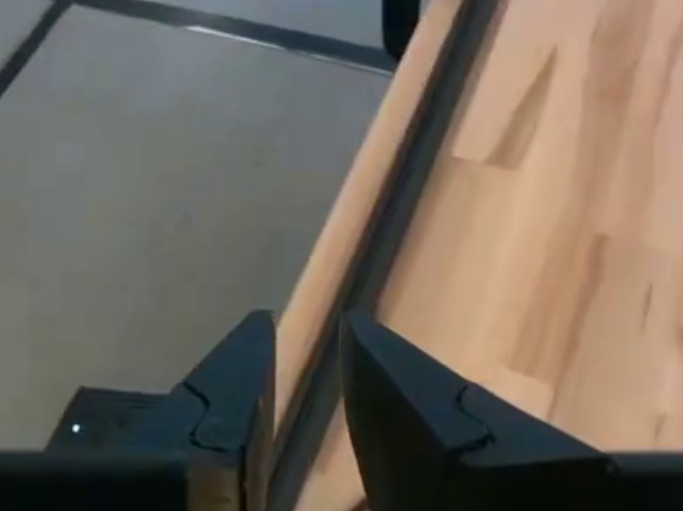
Next, the distance between the spot at <376, 80> and the spot at <583, 175>.
a. 1200 millimetres
b. 591 millimetres

a.

Going by depth from the camera, is the spot at <583, 175> the nearer one relative to the spot at <0, 87>?
a. No
b. Yes

b.

Let me know the depth of the spot at <615, 259>.
a. 323 millimetres
b. 177 millimetres
c. 589 millimetres
d. 1075 millimetres

a.

Less than 200 millimetres from the camera: is that where the spot at <562, 245> is?
a. Yes
b. No

b.

Which is closer to where the photo was taken from, the spot at <560, 180> or the spot at <27, 180>?
a. the spot at <560, 180>
b. the spot at <27, 180>

a.

How far are the spot at <27, 180> and the spot at <0, 87> from each other?
a. 395 millimetres
b. 195 millimetres

a.

